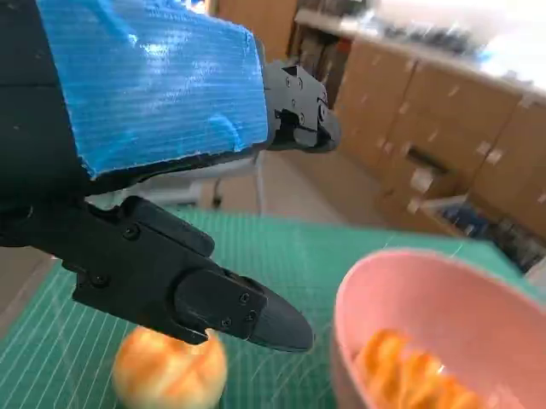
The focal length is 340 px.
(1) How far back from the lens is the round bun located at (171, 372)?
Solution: ~0.210 metres
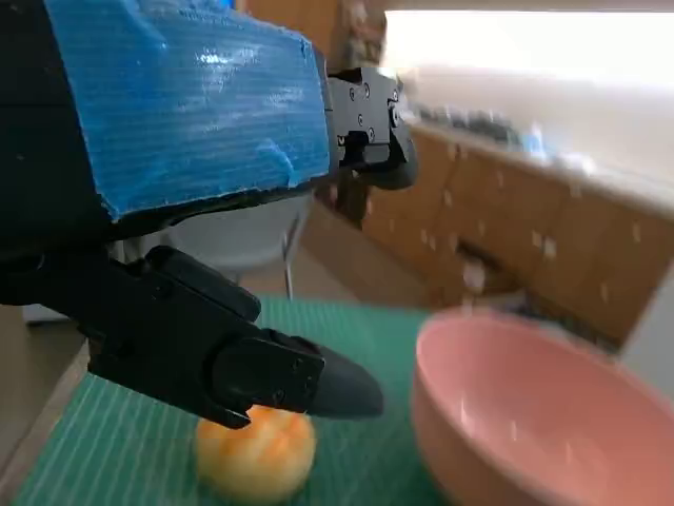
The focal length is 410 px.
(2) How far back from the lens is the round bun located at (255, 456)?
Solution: ~0.242 metres
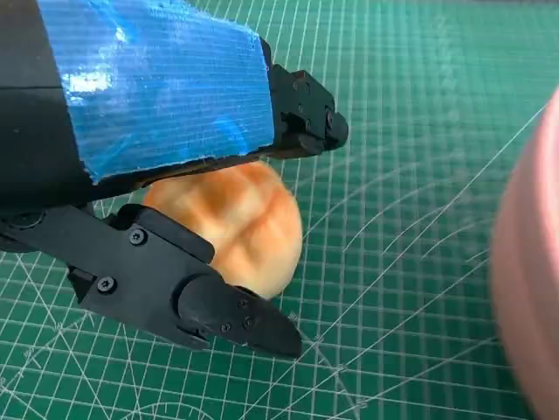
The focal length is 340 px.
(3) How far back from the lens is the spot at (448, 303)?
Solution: ~0.161 metres
